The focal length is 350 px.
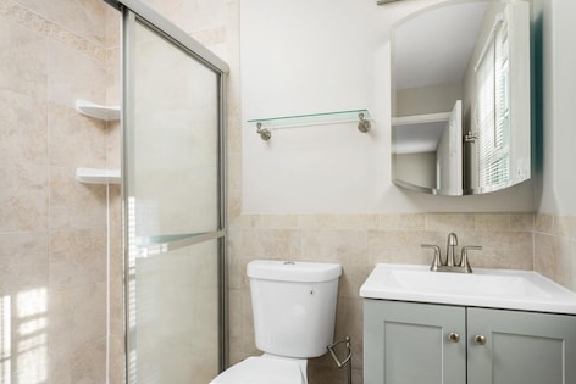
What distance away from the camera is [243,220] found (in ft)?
5.92

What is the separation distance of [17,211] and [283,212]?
48.6 inches

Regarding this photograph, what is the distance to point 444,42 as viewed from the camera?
145 centimetres

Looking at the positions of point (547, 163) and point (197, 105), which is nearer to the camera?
point (547, 163)

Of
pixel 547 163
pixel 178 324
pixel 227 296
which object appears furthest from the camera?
pixel 227 296

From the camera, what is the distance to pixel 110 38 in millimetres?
2221

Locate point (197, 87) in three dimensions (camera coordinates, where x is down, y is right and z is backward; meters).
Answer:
(-0.48, -0.41, -1.66)

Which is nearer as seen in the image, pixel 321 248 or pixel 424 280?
pixel 424 280

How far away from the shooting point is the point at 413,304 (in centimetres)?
105

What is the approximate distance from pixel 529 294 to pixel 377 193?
701 mm

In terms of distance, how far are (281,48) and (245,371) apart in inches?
58.3

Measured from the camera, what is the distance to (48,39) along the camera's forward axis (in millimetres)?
1881

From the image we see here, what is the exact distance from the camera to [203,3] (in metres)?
1.96

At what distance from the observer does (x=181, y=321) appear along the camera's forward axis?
1.49 metres

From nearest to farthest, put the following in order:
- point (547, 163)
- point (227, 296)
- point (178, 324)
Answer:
point (547, 163) < point (178, 324) < point (227, 296)

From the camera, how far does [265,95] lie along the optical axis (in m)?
1.79

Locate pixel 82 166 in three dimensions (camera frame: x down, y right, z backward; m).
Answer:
(-0.14, -1.14, -2.03)

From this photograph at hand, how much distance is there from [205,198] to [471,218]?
1.20 m

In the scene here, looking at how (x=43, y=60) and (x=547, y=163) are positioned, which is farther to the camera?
(x=43, y=60)

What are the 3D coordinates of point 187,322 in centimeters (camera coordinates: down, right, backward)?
(58, -44, -153)

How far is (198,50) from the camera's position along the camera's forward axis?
5.37 feet

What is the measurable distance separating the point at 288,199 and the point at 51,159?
123 centimetres

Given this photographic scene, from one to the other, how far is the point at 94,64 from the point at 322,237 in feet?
5.51
